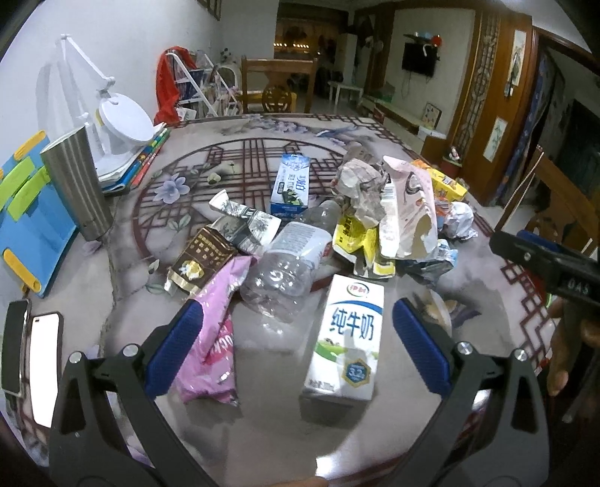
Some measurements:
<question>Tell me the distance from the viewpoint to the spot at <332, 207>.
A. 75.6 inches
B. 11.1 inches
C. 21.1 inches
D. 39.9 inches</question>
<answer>B. 11.1 inches</answer>
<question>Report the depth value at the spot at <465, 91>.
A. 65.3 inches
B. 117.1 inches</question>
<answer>A. 65.3 inches</answer>
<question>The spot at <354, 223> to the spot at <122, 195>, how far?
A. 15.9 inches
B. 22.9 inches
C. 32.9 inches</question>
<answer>A. 15.9 inches</answer>
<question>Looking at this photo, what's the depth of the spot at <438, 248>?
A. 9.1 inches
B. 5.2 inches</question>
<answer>A. 9.1 inches</answer>
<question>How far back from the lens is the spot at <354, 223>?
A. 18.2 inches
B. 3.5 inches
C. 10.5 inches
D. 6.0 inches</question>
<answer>C. 10.5 inches</answer>
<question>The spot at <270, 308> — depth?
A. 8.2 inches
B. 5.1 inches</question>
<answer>A. 8.2 inches</answer>
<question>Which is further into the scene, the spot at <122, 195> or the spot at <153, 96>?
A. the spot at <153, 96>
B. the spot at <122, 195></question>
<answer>A. the spot at <153, 96></answer>
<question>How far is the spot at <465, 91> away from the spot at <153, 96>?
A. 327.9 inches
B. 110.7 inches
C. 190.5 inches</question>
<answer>B. 110.7 inches</answer>
